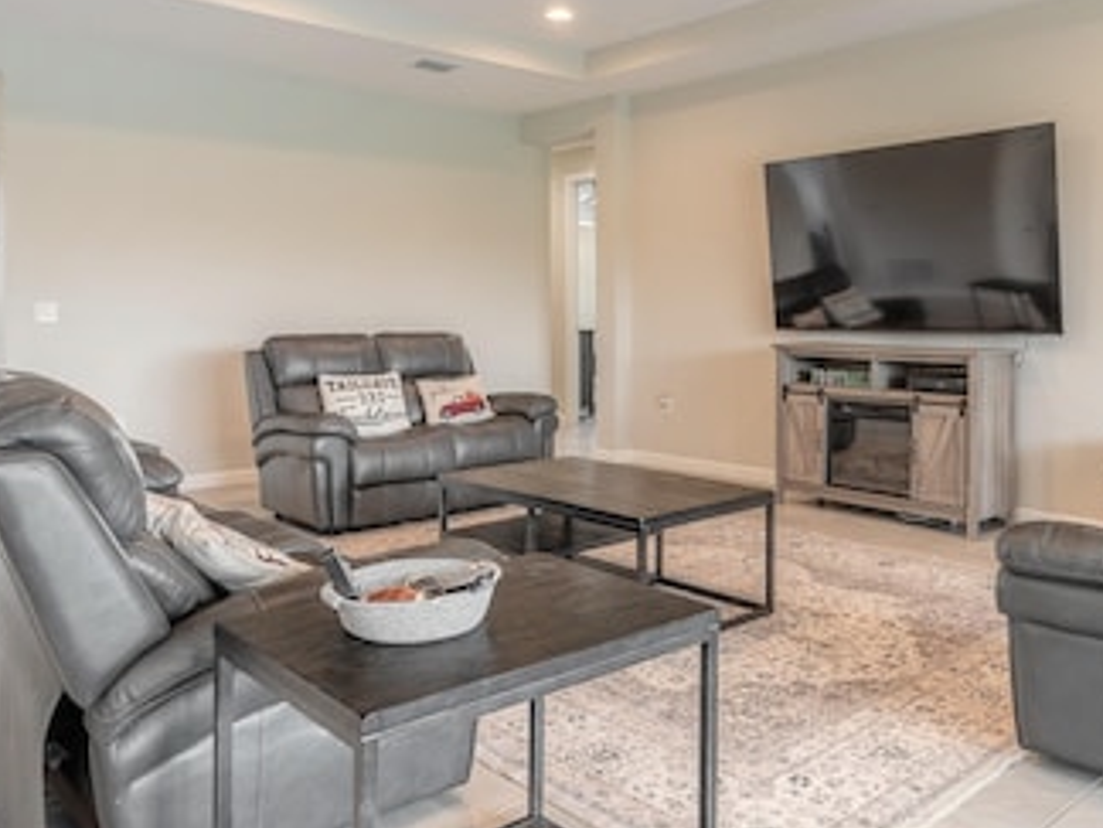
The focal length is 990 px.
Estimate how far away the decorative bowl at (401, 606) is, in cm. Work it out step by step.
Edge pixels: (322, 597), (498, 587)
True span ~ 27.6 cm
Span in pixels = sqrt((498 - 322)**2 + (597 - 587)**2) = 176 px
Distance = focal length * true span / span in pixels = 990 * 27.6 / 176 = 155.2 cm
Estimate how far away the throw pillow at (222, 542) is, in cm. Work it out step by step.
Edge pixels: (145, 494), (296, 575)
True span ~ 35.1 cm
Span in pixels = sqrt((296 - 145)**2 + (575 - 494)**2) = 171 px
Distance = focal length * true span / span in pixels = 990 * 35.1 / 171 = 203.2 cm
